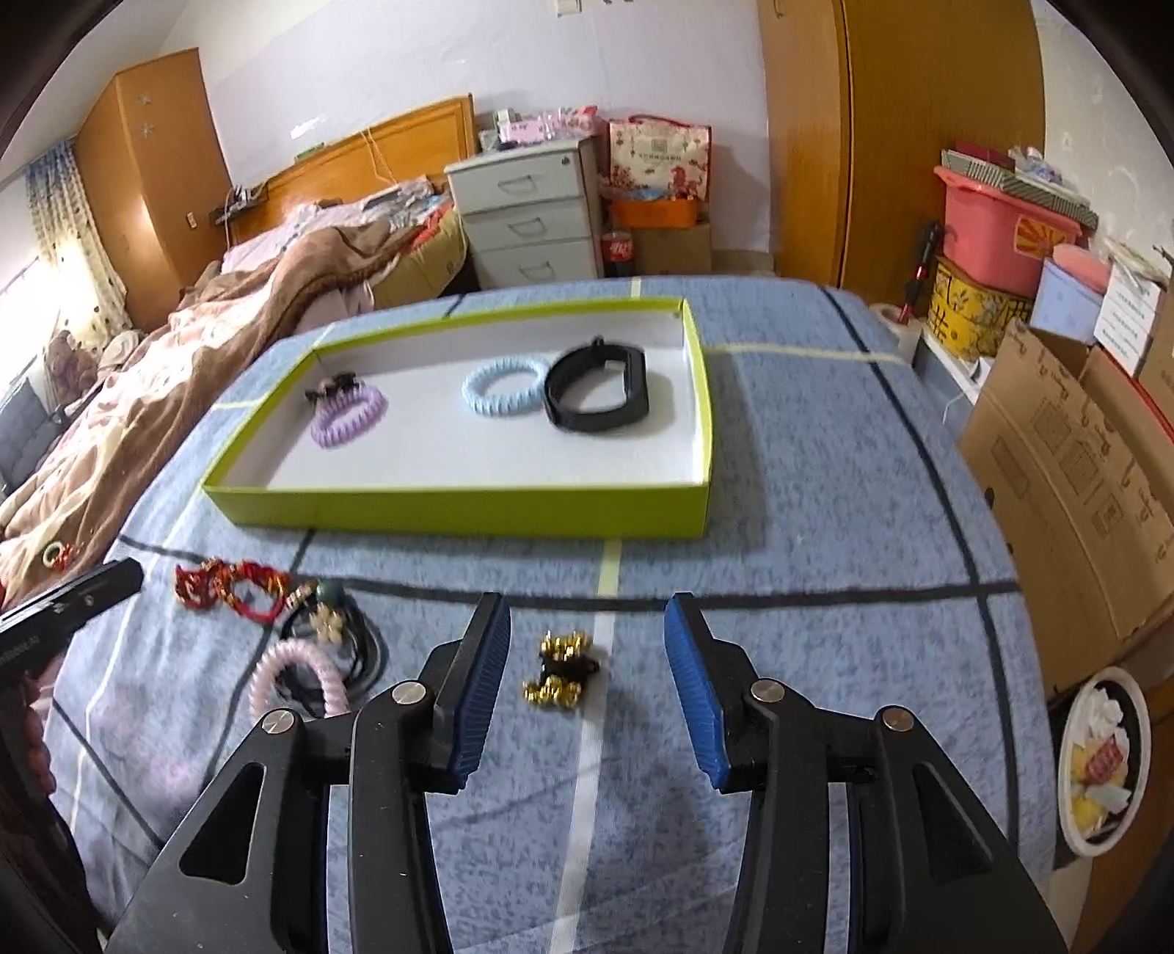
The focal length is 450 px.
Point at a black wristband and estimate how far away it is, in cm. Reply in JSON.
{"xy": [593, 356], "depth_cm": 24.4}
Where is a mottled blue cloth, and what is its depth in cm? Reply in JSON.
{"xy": [853, 558], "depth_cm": 15.1}
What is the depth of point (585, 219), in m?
1.112
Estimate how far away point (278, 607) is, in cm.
16.2
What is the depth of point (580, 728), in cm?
12.9
